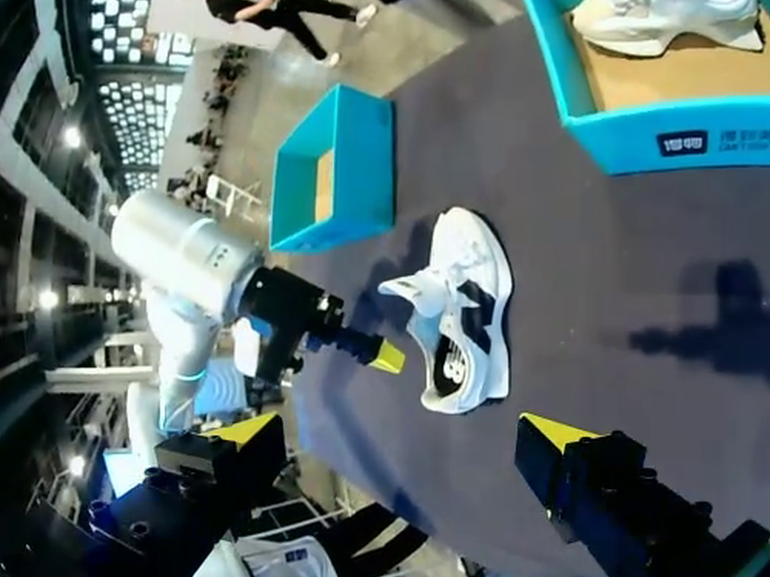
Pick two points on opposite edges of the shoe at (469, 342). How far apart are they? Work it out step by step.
Real span ≈ 23.4 cm
Opposite edges: (431, 245), (492, 401)
Apparent span = √((492 - 431)² + (401 - 245)²) = 168 px
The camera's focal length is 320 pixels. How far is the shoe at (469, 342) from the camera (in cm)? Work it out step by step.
Distance from the camera = focal length × real span / apparent span = 320 × 23.4 / 168 = 44.6 cm
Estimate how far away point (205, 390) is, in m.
2.857
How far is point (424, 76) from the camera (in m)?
0.550
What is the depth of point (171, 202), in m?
0.295
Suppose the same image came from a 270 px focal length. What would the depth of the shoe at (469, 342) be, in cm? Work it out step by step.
Distance from the camera = focal length × real span / apparent span = 270 × 23.4 / 168 = 37.6 cm
